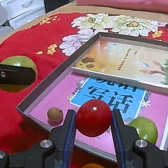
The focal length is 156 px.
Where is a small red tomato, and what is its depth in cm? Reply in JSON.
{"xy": [93, 121], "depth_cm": 10.4}
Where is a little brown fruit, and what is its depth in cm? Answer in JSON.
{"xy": [54, 114], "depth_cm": 21.9}
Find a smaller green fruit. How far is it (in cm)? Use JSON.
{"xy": [144, 131], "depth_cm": 16.5}
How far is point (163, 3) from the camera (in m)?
0.604
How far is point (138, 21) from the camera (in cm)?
51.0
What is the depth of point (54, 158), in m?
0.067
